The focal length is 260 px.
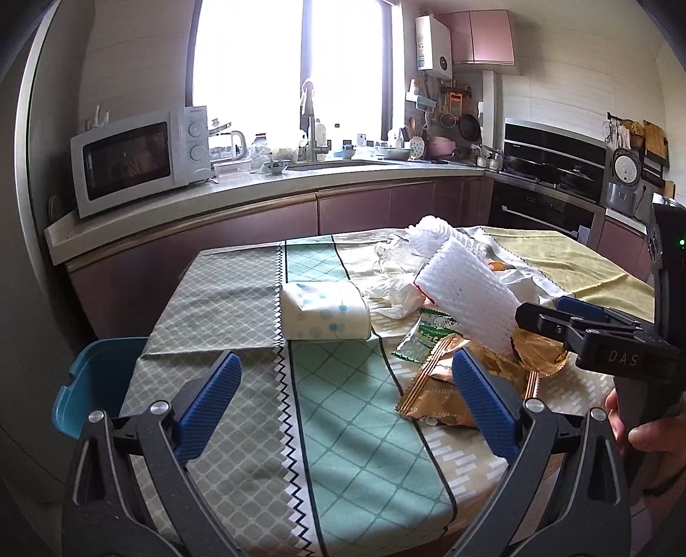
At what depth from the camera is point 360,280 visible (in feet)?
1.166

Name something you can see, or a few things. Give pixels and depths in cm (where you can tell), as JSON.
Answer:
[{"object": "crumpled clear bag", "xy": [388, 270]}, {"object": "green packet", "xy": [422, 338], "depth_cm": 23.0}, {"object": "paper cup", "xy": [323, 312], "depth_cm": 22.5}, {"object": "blue bin", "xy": [98, 377]}, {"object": "desk", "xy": [222, 300], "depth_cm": 30.4}]

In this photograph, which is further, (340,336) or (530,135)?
(530,135)

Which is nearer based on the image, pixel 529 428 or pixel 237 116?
pixel 529 428

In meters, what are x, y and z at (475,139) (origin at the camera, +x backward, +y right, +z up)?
(-1.842, 1.110, 1.178)

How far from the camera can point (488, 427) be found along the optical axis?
7.2cm

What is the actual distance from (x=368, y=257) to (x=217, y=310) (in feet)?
0.785

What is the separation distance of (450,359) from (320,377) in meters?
0.108

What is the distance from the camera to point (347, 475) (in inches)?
5.25

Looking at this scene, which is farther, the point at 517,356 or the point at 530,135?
the point at 530,135

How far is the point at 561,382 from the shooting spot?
0.585ft

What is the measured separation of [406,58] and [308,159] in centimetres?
120.9

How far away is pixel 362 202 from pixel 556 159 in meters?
1.660

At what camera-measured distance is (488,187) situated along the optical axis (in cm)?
153.7

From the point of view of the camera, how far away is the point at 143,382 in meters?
0.175

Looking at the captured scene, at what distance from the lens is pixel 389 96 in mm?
1609

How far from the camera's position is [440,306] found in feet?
0.755

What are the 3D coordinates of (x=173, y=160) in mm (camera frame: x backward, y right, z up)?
(-566, -481, 324)
